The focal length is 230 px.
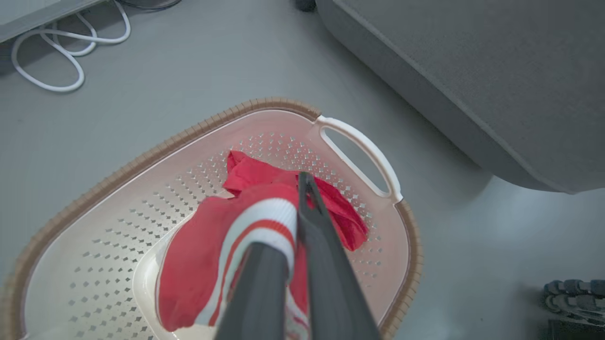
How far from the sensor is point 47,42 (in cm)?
37.5

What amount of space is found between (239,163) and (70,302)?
184 mm

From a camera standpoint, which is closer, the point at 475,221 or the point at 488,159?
the point at 488,159

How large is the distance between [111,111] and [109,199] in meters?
0.25

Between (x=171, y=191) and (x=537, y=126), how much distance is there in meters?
0.43

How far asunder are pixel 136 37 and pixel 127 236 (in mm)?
383

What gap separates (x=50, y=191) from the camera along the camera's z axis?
299 millimetres

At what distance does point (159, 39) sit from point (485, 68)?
0.53 m

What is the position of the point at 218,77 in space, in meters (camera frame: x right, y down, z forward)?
(-0.150, -0.156, 0.419)

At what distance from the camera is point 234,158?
10.32 inches

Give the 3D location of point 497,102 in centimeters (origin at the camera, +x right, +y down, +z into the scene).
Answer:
(25.5, -7.9, 29.1)

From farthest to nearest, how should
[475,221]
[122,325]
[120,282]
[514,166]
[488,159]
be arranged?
[475,221] → [488,159] → [514,166] → [120,282] → [122,325]

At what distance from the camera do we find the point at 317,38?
1.655 feet

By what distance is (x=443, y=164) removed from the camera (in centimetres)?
43.5

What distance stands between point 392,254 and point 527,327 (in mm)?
348

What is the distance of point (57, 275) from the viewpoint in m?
0.17

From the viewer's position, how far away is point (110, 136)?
13.48 inches

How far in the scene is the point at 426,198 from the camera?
40.1 centimetres

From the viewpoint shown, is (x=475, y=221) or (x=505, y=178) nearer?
(x=505, y=178)

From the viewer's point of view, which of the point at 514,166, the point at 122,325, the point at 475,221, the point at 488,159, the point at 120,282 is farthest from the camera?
the point at 475,221

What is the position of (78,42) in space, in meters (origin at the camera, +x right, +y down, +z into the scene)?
(-0.390, -0.211, 0.385)

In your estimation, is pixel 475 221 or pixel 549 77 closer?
pixel 549 77

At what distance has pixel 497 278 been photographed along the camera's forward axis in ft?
1.20
